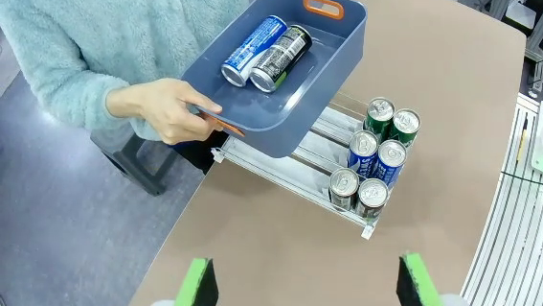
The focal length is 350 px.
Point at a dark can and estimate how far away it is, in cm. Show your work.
Pixel: (269, 73)
Edge pixels: (269, 49), (292, 67)
Span in pixels = √((292 − 269)² + (67 − 49)²) = 29 px
Actual span ≈ 4.6 cm
Depth = focal length × actual span ÷ span in pixels = 350 × 4.6 ÷ 29 = 55.5 cm
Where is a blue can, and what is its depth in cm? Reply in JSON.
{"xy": [237, 68], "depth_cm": 52.2}
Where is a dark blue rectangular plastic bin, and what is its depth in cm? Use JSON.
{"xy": [282, 129], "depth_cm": 45.5}
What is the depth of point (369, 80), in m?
0.815
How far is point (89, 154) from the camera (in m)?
1.815
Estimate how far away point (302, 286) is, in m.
0.640
